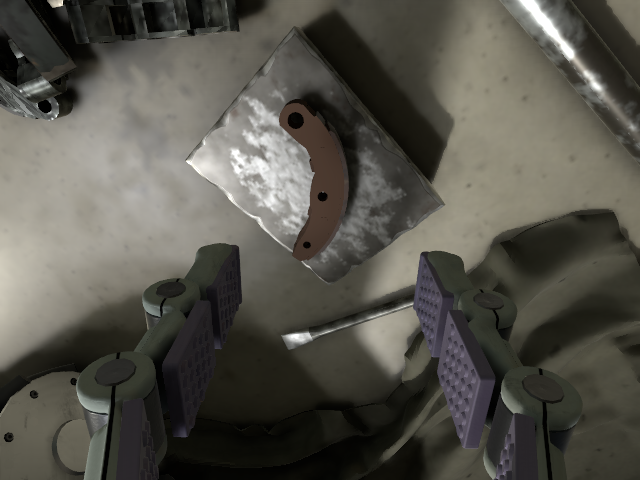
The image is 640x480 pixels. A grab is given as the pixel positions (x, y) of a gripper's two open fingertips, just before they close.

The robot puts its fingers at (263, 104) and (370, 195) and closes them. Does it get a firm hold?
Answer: Yes

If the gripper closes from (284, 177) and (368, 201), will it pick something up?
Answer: Yes

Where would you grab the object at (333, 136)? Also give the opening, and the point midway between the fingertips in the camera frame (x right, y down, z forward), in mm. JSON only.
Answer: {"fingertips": [[289, 181], [369, 176]], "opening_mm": 44, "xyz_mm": [5, -33, 239]}

